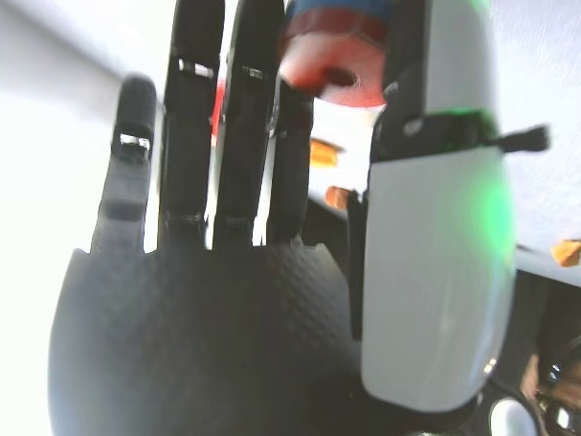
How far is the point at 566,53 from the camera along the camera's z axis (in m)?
0.101

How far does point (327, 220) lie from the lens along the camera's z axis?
0.735 metres

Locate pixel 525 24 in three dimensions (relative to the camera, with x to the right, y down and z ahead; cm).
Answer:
(7.6, -6.3, 9.5)

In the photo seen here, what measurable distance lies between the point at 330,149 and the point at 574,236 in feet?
0.864

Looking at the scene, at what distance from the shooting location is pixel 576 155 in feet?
0.526

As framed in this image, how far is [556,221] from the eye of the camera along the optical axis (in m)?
0.272

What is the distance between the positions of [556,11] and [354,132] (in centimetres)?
13.9

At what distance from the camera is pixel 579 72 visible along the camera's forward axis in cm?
10.6

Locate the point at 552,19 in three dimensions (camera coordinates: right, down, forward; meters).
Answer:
(0.082, -0.062, 0.091)

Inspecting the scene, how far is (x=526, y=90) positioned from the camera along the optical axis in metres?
0.125

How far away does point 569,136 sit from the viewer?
0.146m

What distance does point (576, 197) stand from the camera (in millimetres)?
212

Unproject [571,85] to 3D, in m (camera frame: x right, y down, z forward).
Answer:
(0.110, -0.052, 0.114)

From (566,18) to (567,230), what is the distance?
0.280 metres

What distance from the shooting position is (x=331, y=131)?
23.7 centimetres
